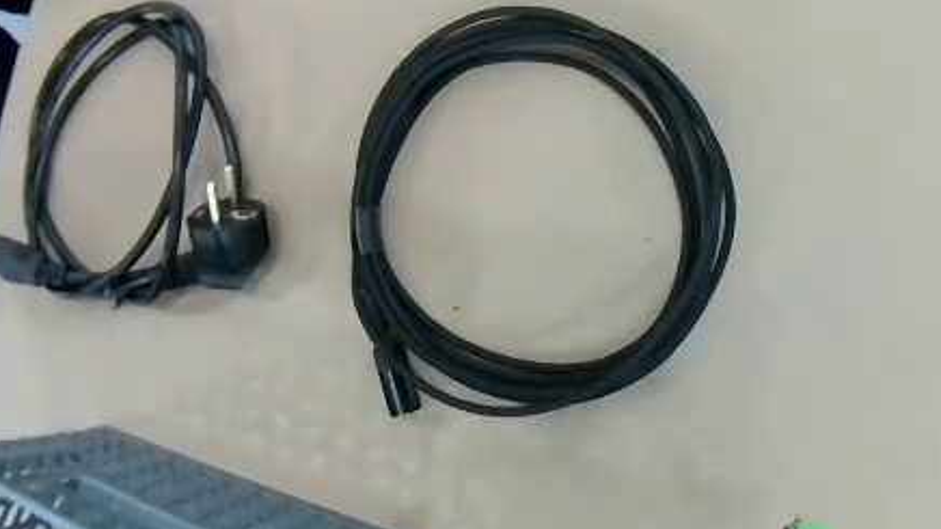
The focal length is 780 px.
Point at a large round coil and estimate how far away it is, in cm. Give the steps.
Pixel: (538, 210)
Edge pixels: (543, 9), (543, 411)
Apparent span = 411 - 9 = 402 px
Physical span: about 17.1 cm
Distance from the camera = focal length * physical span / apparent span = 780 * 17.1 / 402 = 33.2 cm
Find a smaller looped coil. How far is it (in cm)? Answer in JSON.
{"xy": [119, 156], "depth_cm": 34.7}
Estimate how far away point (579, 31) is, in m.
0.310
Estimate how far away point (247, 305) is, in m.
0.346
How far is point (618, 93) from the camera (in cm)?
32.4
